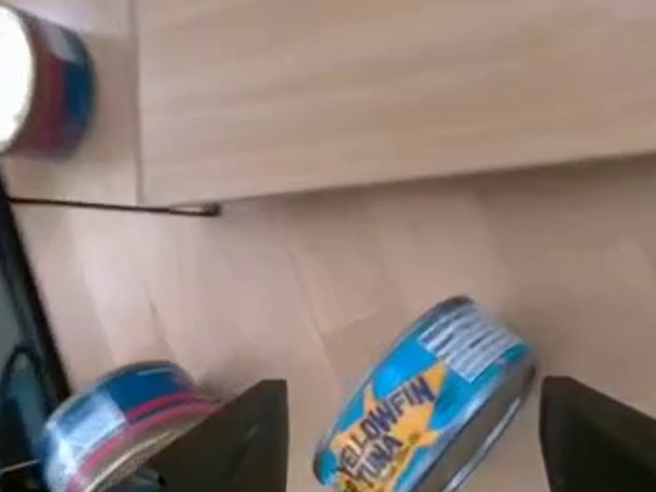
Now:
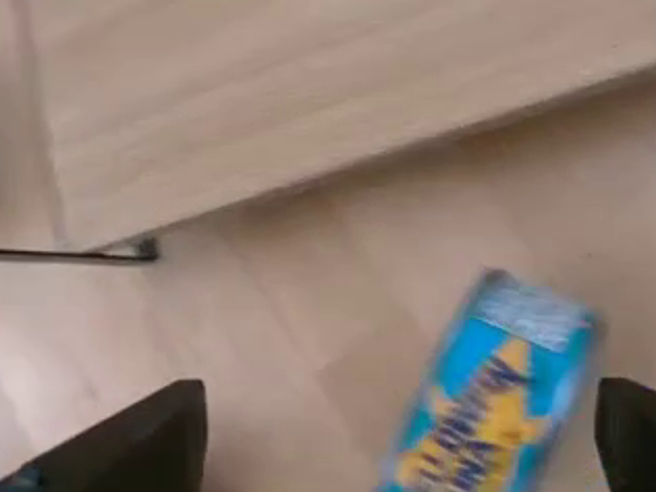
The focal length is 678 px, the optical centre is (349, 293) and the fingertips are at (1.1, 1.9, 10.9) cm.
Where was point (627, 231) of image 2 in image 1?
[588, 275]
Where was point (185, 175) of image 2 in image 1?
[237, 164]
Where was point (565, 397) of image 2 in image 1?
[462, 416]
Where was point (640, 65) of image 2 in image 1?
[605, 153]
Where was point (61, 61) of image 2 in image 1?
[155, 45]
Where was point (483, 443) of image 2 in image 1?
[392, 437]
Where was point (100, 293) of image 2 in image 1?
[169, 233]
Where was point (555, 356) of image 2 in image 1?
[463, 383]
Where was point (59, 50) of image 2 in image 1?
[154, 36]
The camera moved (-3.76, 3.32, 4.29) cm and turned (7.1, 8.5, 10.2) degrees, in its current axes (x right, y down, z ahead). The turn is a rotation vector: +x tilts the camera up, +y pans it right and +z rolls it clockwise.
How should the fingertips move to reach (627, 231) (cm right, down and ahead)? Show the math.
In image 1: (588, 275)
Lens distortion: small
With the camera's turn undone = (588, 275) rotated by (-7.1, -8.5, -10.2) degrees = (481, 326)
Shift in x = 481 − 627 = -146 px
Pixels from centre = 481 − 349 = 132 px
Depth = (focal length × move right − pixels from centre × move ahead) ÷ shift = (678 × (-3.76) − 132 × 4.29) ÷ (-146) = (-2549.28 − 566.28) ÷ (-146) = -3115.56 ÷ (-146) = 21.3 cm
Right of the camera = (x − centre x) × depth ÷ focal length = (627 − 349) × 21.3 ÷ 678 = 8.7 cm
Down from the camera = (y − centre y) × depth ÷ focal length = (231 − 293) × 21.3 ÷ 678 = -1.9 cm
Offset = (right, down, depth) − fingertips = (8.7, -1.9, 21.3) − (1.1, 1.9, 10.9) = (7.6, -3.8, 10.4) cm
Between the fingers? no
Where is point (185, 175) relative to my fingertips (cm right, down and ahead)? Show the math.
In image 1: (237, 164)
Lens distortion: small
With the camera's turn undone = (237, 164) rotated by (-7.1, -8.5, -10.2) degrees = (119, 277)
Shift in y = 277 − 175 = 102 px
Pixels from centre = 277 − 293 = -16 px
Depth = (focal length × move down − pixels from centre × move ahead) ÷ shift = (678 × 3.32 − (-16) × 4.29) ÷ 102 = (2250.96 − (-68.64)) ÷ 102 = 2319.6 ÷ 102 = 22.7 cm
Right of the camera = (x − centre x) × depth ÷ focal length = (185 − 349) × 22.7 ÷ 678 = -5.5 cm
Down from the camera = (y − centre y) × depth ÷ focal length = (175 − 293) × 22.7 ÷ 678 = -4.0 cm
Offset = (right, down, depth) − fingertips = (-5.5, -4.0, 22.7) − (1.1, 1.9, 10.9) = (-6.6, -5.9, 11.8) cm
Between the fingers? no
